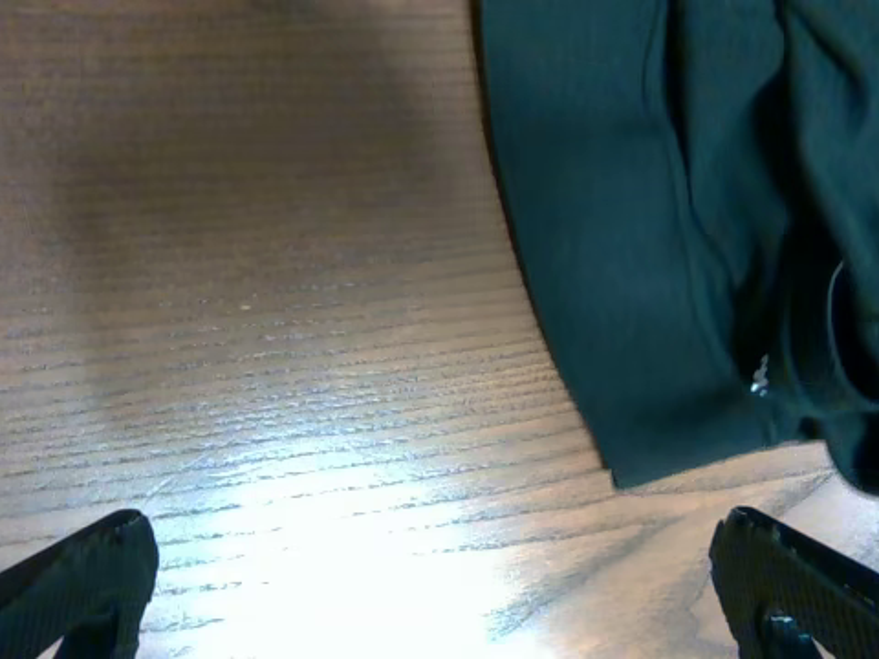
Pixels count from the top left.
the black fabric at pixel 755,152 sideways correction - Right 11.5cm
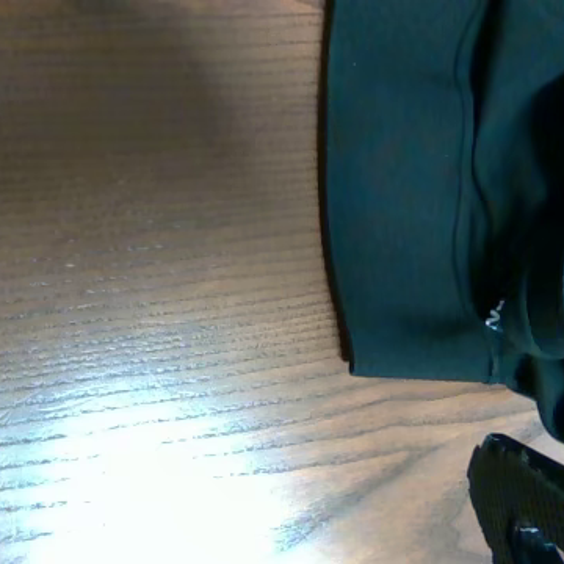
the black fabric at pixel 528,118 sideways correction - Right 12.1cm
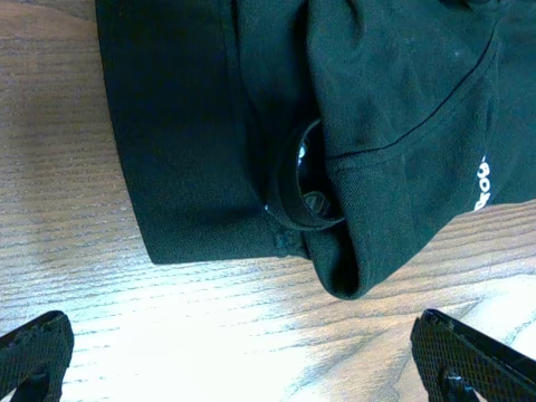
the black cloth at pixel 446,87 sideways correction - Right 11.9cm
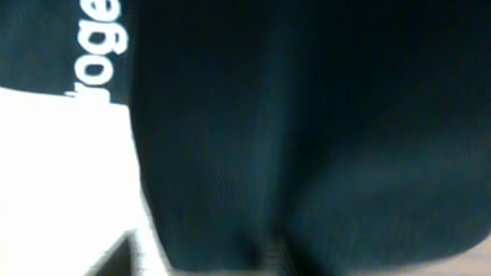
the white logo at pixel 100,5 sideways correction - Left 2.5cm
